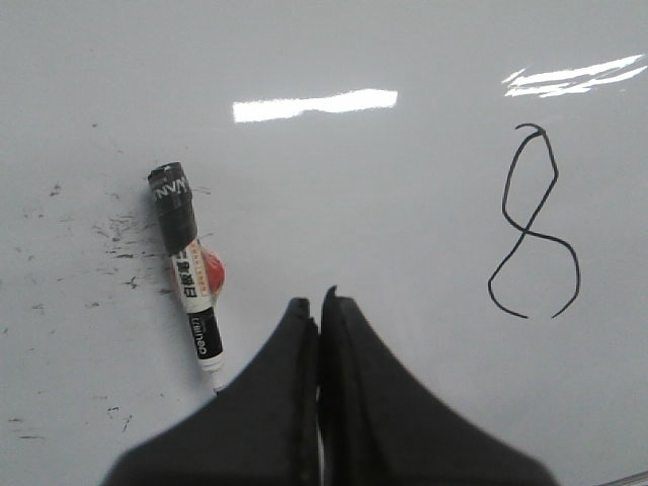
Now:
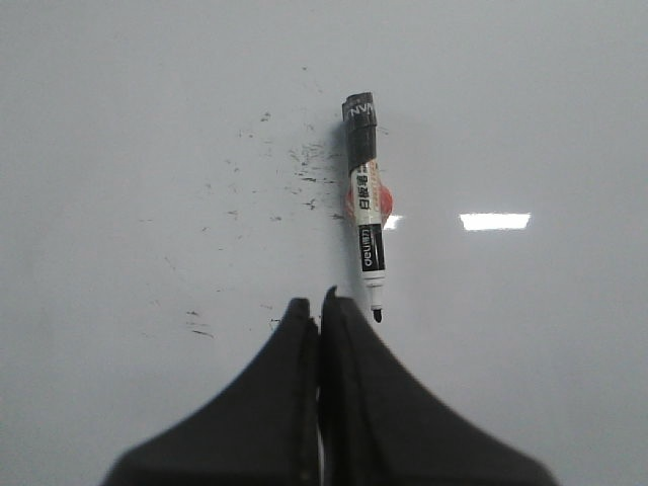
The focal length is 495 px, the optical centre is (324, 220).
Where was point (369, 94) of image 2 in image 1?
[177, 166]
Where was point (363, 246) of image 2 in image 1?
[196, 334]
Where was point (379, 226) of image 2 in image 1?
[210, 310]
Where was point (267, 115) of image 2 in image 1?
[57, 188]
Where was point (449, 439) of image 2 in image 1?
on the gripper
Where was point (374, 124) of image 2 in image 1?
[188, 200]
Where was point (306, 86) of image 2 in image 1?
[101, 147]
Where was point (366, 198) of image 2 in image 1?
[190, 286]
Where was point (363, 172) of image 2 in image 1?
[184, 258]
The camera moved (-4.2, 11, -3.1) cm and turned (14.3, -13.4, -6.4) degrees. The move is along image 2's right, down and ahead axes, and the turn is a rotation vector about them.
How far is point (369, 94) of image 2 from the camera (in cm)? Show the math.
In image 1: (177, 166)
Lens distortion: small
With the camera's turn undone = (177, 166) rotated by (-14.3, 13.4, 6.4) degrees = (297, 281)
Parallax in y = 281 - 94 = 187 px
Pixels from centre = 281 - 220 = 61 px
Depth = (focal length × move down - pixels from centre × move ahead) / parallax = (495 × 11 - 61 × (-3.1)) / 187 = (5445 - (-189.1)) / 187 = 5634.1 / 187 = 30.1 cm
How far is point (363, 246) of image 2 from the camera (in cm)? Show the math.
In image 1: (196, 334)
Lens distortion: small
With the camera's turn undone = (196, 334) rotated by (-14.3, 13.4, 6.4) degrees = (289, 458)
Parallax in y = 458 - 246 = 212 px
Pixels from centre = 458 - 220 = 238 px
Depth = (focal length × move down - pixels from centre × move ahead) / parallax = (495 × 11 - 238 × (-3.1)) / 212 = (5445 - (-737.8)) / 212 = 6182.8 / 212 = 29.2 cm
